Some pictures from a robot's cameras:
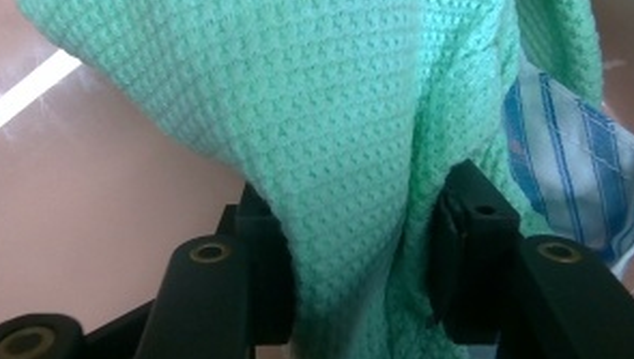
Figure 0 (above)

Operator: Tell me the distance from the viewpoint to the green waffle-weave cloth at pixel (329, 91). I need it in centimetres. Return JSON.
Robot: {"answer_cm": 7.7}
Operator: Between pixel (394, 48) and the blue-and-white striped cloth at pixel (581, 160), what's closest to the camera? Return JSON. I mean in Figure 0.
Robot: {"answer": "pixel (394, 48)"}
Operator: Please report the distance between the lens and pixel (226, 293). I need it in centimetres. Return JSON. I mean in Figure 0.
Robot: {"answer_cm": 6.4}
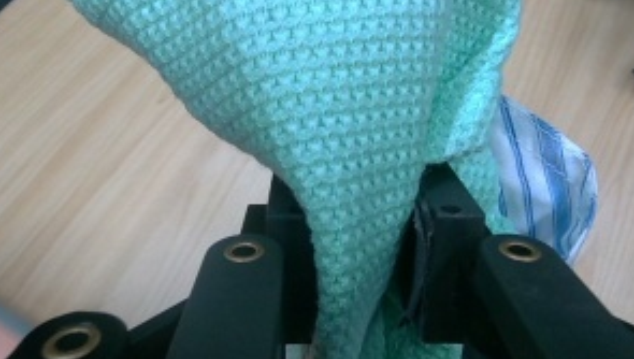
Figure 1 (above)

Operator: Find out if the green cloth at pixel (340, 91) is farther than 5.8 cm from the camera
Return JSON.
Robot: {"answer": true}
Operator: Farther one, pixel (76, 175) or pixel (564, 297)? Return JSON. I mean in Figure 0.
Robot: {"answer": "pixel (76, 175)"}
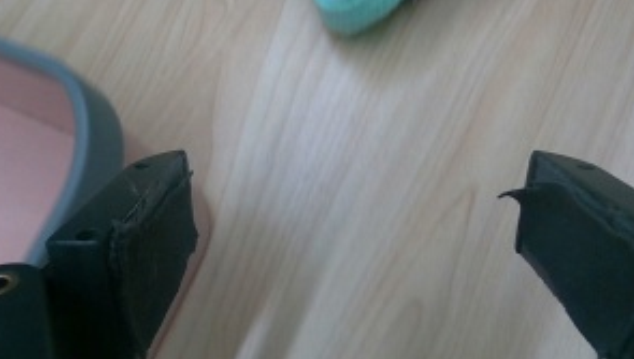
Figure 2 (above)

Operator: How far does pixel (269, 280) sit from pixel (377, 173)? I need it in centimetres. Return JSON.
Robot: {"answer_cm": 6.3}
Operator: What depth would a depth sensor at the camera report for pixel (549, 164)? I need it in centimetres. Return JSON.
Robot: {"answer_cm": 9.5}
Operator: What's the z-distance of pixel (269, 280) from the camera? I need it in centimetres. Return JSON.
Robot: {"answer_cm": 19.1}
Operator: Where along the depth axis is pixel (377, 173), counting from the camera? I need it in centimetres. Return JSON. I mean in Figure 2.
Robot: {"answer_cm": 19.4}
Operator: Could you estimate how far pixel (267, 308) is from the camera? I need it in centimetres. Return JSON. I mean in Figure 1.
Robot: {"answer_cm": 6.4}
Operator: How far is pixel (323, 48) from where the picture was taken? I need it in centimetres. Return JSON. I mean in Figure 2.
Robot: {"answer_cm": 22.2}
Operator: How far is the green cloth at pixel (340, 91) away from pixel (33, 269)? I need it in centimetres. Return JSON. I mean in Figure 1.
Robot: {"answer_cm": 28.5}
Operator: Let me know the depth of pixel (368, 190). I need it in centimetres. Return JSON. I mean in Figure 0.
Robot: {"answer_cm": 8.1}
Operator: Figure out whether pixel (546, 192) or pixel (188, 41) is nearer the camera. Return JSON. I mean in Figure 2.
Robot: {"answer": "pixel (546, 192)"}
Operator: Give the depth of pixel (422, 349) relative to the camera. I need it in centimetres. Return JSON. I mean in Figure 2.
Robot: {"answer_cm": 16.7}
